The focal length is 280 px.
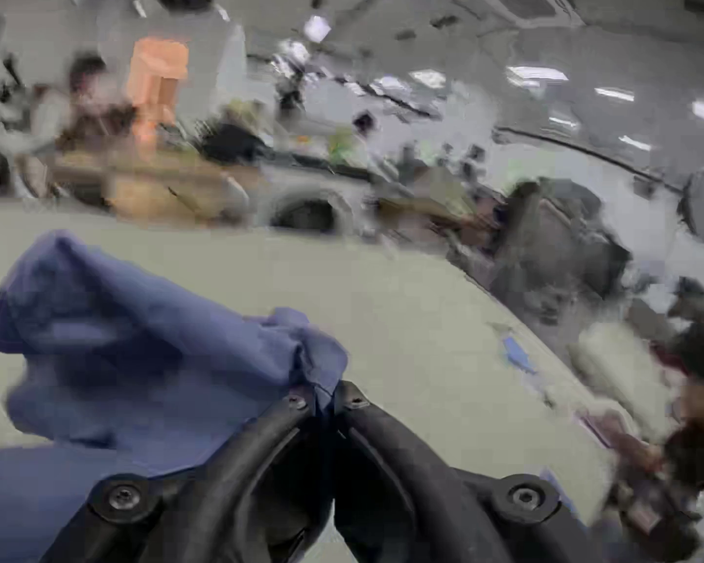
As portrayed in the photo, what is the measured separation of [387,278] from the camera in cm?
89.3

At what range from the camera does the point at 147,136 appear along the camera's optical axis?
956 mm

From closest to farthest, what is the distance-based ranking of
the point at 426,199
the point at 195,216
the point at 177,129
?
the point at 177,129 → the point at 195,216 → the point at 426,199

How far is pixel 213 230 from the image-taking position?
0.82 m

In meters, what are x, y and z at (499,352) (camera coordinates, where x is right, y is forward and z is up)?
(0.407, 0.693, -0.199)

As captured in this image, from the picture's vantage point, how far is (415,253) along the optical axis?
123.6cm

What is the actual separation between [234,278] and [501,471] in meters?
0.68

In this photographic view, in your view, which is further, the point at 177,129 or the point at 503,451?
the point at 177,129

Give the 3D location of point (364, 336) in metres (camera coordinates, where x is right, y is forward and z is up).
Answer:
(0.029, 0.590, -0.117)

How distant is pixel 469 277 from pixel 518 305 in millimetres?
283

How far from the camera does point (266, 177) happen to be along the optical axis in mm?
1081

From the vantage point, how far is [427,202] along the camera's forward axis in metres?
1.44

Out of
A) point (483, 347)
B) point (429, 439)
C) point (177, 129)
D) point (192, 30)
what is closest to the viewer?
point (429, 439)

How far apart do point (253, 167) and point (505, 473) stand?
1.23 meters

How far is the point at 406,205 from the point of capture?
1.36 meters

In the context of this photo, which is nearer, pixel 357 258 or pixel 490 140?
pixel 357 258

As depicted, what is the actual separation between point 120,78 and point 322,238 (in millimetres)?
6100

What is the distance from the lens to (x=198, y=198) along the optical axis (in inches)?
53.68

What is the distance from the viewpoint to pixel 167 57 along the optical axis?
3.43 m

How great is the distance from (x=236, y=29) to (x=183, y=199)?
529.9cm

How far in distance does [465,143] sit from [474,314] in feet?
21.09

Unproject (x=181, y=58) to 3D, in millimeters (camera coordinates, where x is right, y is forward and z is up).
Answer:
(-3293, 3605, 4433)
